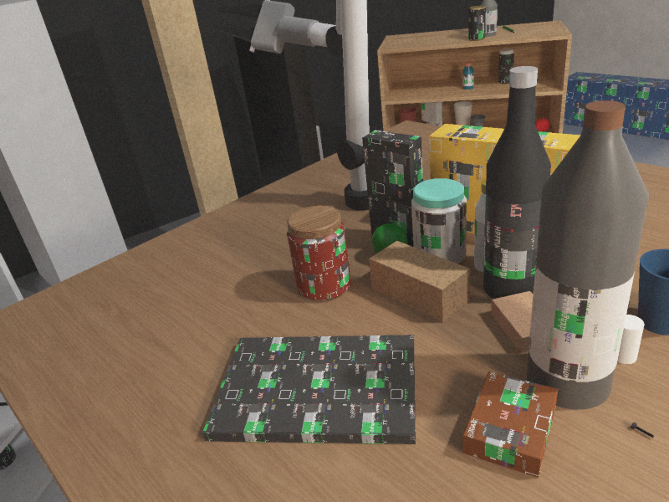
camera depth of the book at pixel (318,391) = 62.6 centimetres
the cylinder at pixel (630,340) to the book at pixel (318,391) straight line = 35.3 centimetres
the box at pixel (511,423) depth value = 53.8 centimetres
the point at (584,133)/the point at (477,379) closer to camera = the point at (584,133)
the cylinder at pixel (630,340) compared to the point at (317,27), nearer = the cylinder at pixel (630,340)
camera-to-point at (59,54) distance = 249.9 centimetres
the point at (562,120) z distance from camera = 226.1 centimetres
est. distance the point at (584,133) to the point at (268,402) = 42.4 centimetres
